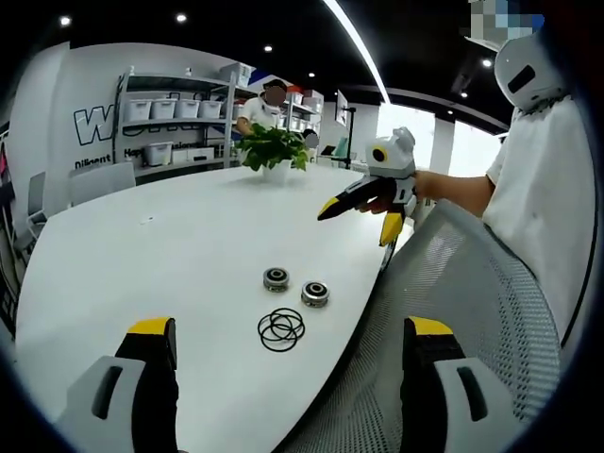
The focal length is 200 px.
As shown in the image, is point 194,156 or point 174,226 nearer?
point 174,226

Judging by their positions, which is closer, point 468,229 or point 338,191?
point 468,229

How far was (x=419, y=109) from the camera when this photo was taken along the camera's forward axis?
410.3 cm

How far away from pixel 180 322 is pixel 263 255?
8.37 inches

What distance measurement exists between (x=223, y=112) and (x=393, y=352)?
318.6cm

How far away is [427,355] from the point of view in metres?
0.060

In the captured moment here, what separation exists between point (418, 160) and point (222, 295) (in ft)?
19.619

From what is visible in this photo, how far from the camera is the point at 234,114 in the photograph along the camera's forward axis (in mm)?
2533

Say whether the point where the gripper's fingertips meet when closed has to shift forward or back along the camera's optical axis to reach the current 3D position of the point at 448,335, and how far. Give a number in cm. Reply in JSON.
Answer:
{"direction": "back", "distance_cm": 4.6}

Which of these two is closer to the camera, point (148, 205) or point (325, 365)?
point (325, 365)

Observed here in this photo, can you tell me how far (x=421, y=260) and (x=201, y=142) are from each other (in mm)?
3302

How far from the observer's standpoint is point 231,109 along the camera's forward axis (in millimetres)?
2268

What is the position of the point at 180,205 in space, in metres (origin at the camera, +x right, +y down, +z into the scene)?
(-0.414, -0.086, 0.619)

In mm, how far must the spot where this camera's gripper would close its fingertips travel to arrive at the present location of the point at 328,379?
124

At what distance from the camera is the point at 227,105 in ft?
7.271

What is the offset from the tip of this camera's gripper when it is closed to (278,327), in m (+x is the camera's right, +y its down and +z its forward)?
(-0.028, 0.068, 0.119)

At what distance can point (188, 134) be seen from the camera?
2446 mm

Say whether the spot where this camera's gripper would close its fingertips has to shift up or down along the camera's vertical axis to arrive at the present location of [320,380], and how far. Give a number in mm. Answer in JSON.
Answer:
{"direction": "down", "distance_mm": 104}

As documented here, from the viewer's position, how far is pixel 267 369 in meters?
0.178

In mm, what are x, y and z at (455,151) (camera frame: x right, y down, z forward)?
(4419, -2185, 3980)

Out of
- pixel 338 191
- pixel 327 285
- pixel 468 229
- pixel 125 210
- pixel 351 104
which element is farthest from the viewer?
pixel 351 104

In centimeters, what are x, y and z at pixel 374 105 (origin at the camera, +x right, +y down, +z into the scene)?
(228.4, -370.8, 481.6)

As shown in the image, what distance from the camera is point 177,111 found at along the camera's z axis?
171.9 cm

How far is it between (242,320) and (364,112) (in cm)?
638.0

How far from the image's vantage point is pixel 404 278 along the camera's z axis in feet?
0.952

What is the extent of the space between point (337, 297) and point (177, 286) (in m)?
0.260

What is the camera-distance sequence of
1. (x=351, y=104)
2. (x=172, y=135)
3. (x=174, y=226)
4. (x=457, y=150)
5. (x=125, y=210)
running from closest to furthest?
(x=174, y=226) < (x=125, y=210) < (x=172, y=135) < (x=457, y=150) < (x=351, y=104)
